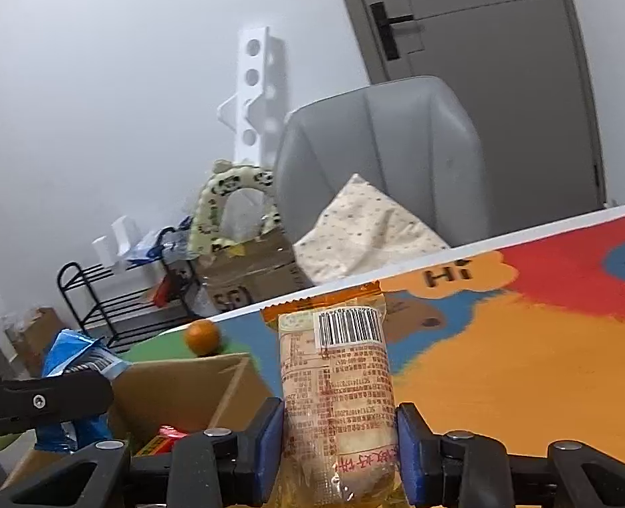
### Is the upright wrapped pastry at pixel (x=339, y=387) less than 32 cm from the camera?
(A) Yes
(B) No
(A)

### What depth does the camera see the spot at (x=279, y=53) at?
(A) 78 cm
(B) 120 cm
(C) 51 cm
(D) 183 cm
(D)

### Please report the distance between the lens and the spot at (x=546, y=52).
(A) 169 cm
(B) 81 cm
(A)

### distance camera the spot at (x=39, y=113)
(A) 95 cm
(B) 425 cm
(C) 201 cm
(C)

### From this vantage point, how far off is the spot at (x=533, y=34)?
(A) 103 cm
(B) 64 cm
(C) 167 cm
(C)

